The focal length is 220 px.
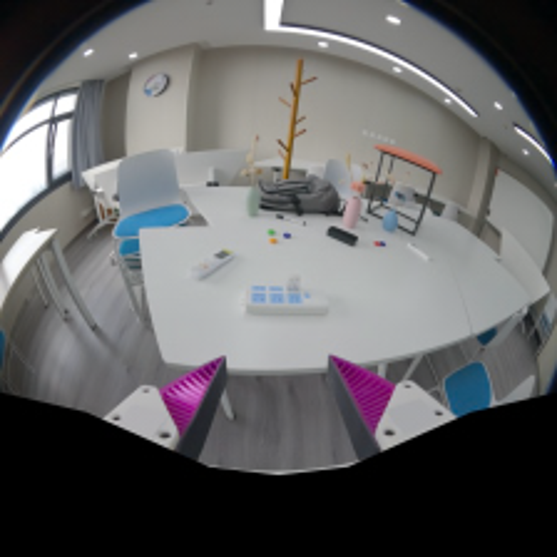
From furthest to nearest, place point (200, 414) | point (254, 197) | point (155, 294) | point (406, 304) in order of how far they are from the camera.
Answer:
point (254, 197) → point (406, 304) → point (155, 294) → point (200, 414)

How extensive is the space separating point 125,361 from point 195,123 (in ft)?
9.783

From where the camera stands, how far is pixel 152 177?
3.607 feet

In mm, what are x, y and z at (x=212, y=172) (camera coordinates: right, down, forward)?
(-581, -920, 1693)

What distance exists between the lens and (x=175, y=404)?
3.50 inches

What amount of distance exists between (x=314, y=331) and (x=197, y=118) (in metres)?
3.167

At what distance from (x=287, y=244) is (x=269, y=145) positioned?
8.106 ft

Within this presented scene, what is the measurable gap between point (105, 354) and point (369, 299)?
168.2 centimetres

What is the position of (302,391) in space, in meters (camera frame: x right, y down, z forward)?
(0.140, 0.683, 1.173)

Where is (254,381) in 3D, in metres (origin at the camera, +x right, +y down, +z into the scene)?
(-0.144, 0.625, 1.199)

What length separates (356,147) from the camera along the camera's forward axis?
2647mm

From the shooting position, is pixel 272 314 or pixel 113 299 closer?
pixel 272 314

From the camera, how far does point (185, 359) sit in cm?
41.9

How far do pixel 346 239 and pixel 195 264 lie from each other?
0.605 m

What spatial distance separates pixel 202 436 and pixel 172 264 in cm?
66.9

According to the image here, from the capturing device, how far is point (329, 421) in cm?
102.3

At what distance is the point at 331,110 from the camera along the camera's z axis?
2.299 m

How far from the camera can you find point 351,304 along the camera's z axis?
23.68 inches

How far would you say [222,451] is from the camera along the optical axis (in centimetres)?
82.9

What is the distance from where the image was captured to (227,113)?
2.259 metres

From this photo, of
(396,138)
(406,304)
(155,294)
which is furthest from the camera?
(396,138)

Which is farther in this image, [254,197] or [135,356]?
[135,356]

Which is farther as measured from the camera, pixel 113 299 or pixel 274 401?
pixel 113 299
